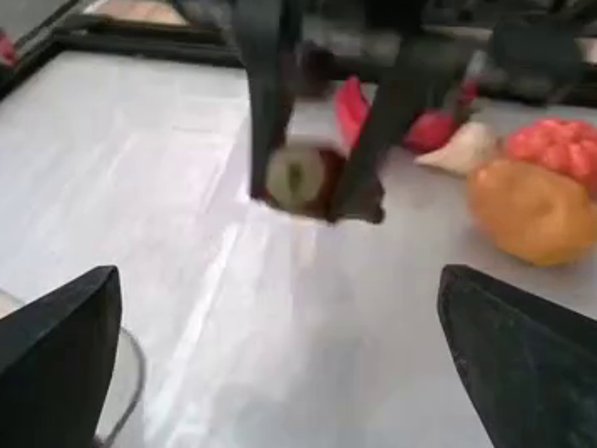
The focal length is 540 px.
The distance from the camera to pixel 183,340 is 351 millimetres.
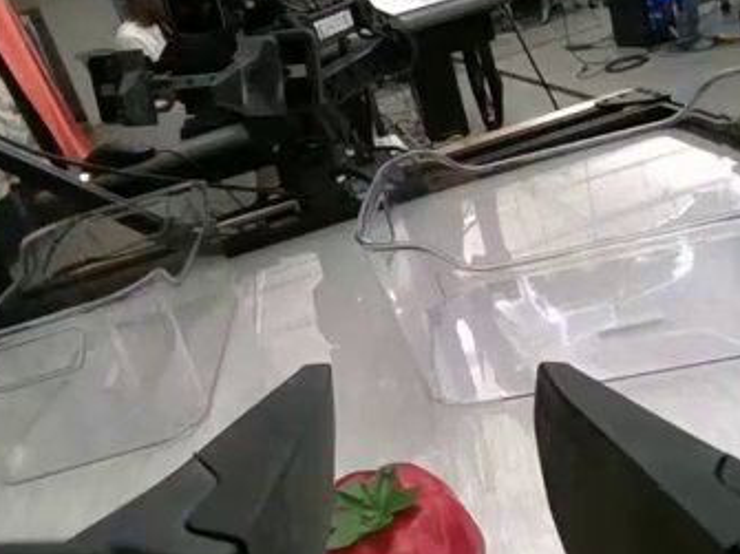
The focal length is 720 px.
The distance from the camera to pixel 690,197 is 557 millimetres.
